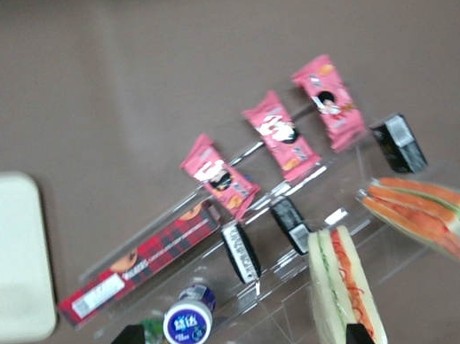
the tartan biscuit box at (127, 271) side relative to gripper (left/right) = left
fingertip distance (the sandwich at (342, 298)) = 0.220 meters
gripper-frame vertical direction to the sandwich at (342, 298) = down
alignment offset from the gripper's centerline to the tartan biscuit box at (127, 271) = 0.179 meters left, then 0.065 meters down
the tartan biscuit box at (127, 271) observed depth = 0.446 meters
